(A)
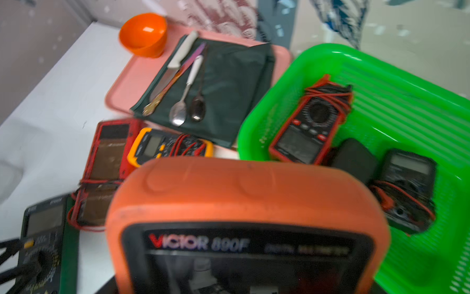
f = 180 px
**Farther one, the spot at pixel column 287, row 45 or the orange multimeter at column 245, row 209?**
the spot at pixel column 287, row 45

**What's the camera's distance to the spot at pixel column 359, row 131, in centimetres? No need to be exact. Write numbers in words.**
thirty-four centimetres

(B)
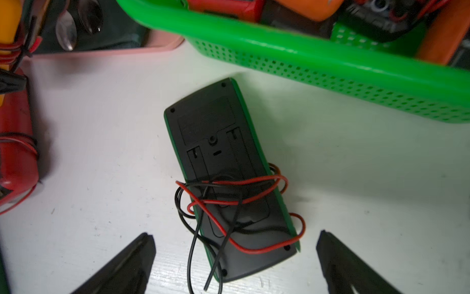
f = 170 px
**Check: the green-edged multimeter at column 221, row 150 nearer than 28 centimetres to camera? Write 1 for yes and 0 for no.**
1

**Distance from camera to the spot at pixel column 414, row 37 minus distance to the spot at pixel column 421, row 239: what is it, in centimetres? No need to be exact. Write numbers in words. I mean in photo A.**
five centimetres

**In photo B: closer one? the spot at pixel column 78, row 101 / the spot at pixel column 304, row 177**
the spot at pixel column 304, row 177

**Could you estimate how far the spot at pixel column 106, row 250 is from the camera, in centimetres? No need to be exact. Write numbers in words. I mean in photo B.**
twenty centimetres

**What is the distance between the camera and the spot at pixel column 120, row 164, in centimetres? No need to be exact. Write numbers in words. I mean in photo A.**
thirty-two centimetres

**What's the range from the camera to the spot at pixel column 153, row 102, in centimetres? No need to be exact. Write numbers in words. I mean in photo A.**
forty centimetres

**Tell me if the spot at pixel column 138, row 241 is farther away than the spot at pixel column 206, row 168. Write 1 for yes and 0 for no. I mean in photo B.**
0

